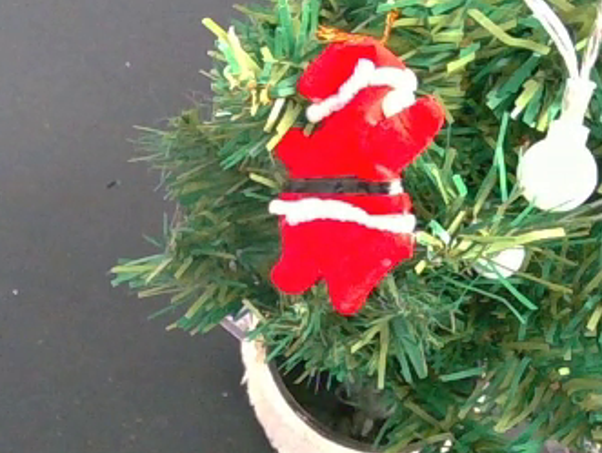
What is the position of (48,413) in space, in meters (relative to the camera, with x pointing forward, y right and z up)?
(0.347, -0.126, -0.094)

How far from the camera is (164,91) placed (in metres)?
0.513

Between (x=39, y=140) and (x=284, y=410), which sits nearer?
(x=284, y=410)

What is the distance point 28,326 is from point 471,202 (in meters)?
0.296

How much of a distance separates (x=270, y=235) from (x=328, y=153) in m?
0.081

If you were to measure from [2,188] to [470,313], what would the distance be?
1.072 feet

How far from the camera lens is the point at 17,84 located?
1.633 ft

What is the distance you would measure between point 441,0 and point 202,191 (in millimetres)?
113

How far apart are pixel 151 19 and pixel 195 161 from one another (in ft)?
1.204

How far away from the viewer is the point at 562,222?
0.482 feet

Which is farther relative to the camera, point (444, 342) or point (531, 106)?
point (444, 342)

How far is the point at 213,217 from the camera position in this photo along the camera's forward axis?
0.228 metres

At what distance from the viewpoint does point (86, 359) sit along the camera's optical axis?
36.9 cm

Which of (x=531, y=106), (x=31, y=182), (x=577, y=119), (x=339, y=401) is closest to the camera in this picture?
(x=577, y=119)

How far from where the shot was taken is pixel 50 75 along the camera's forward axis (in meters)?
0.508

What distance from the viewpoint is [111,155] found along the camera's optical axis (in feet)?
1.529

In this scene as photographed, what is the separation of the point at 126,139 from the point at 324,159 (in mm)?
350

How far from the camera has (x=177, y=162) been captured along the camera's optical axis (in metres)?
0.244

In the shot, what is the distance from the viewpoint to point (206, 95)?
0.517 meters

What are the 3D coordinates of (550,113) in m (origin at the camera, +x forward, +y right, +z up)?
(0.174, 0.059, 0.027)

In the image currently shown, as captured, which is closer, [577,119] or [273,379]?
[577,119]

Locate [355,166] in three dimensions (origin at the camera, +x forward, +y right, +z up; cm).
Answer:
(14.6, 1.1, 1.2)

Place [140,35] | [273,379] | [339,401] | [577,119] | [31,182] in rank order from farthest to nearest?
[140,35] > [31,182] > [339,401] > [273,379] > [577,119]
